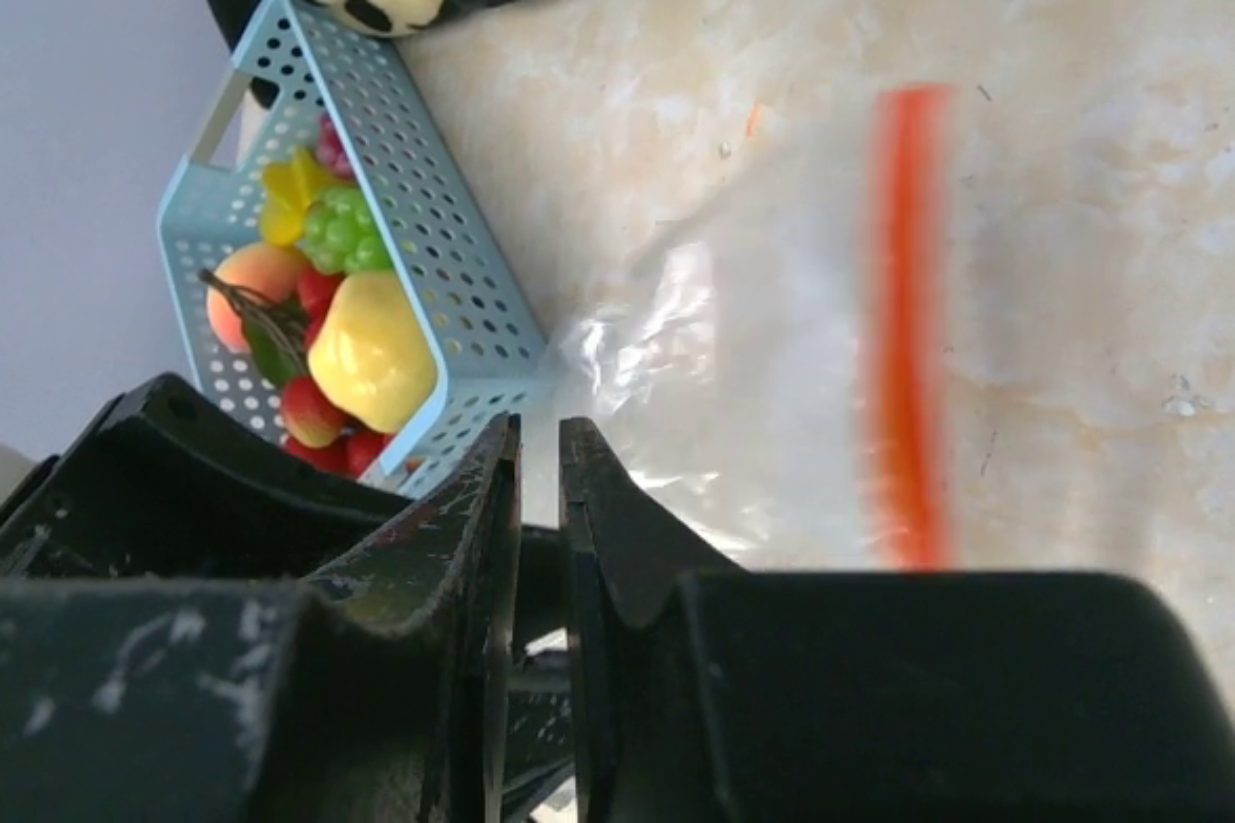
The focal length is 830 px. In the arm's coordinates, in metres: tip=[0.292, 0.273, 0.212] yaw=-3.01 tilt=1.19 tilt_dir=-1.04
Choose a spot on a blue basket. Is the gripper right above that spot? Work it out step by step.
Blue basket: at (326, 68)
Spot straight below the gripper: (934, 446)
Gap right in the image: about -0.277 m
Gap up in the image: about 0.203 m
Image right, in the arm's axes = (cos(yaw), sin(yaw)) = (cos(-3.01), sin(-3.01)) = (-0.991, -0.131)
Image up, in the arm's axes = (-sin(yaw), cos(yaw)) = (0.131, -0.991)
Move = gap right * image right + gap up * image up = -0.277 * (-0.991, -0.131) + 0.203 * (0.131, -0.991) = (0.301, -0.165) m
New position = tip + move = (0.292, 0.273) + (0.301, -0.165) = (0.593, 0.108) m
Distance to move = sqrt(0.301^2 + (-0.165)^2) = 0.343 m
Lined up (within 0.02 m)? 0.343 >= 0.02, so no
